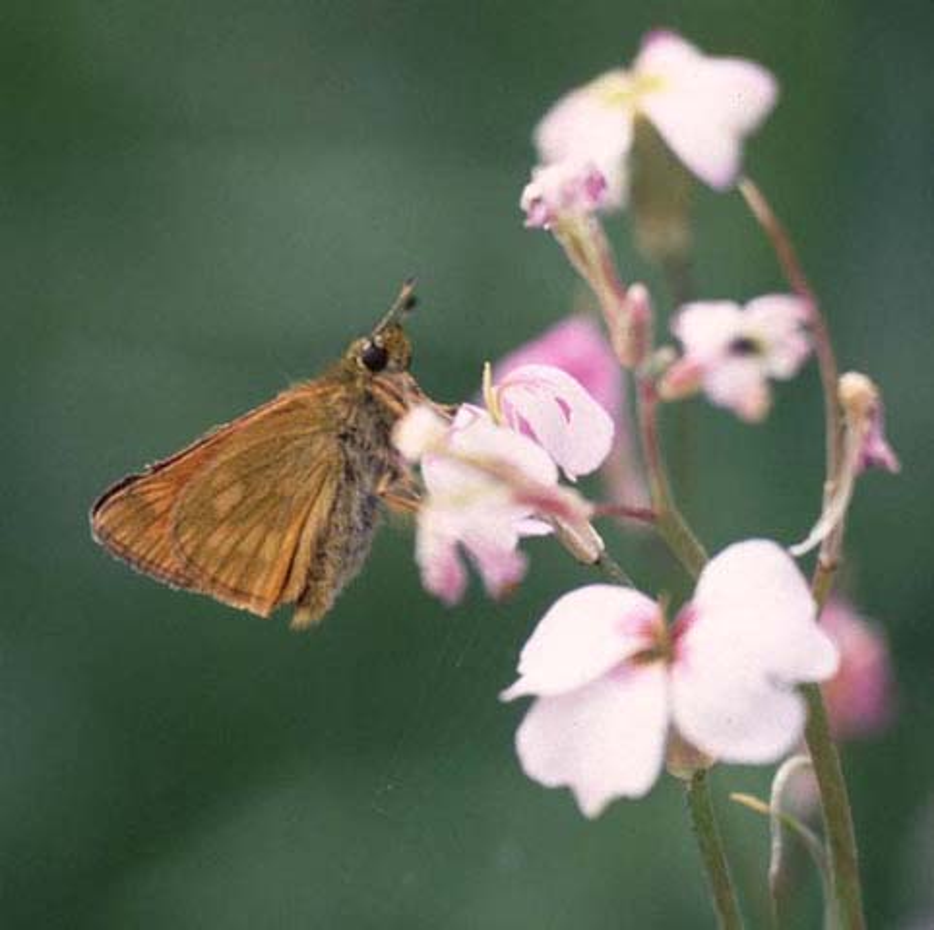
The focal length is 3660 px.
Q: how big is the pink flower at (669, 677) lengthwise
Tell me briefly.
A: 1.7 cm or so.
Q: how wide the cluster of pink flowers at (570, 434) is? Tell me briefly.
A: Probably around 2.6 cm.
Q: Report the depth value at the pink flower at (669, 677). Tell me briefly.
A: I'd estimate 19.5 cm.
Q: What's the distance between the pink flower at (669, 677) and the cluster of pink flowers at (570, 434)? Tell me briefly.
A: About 2.3 cm, straight-line.
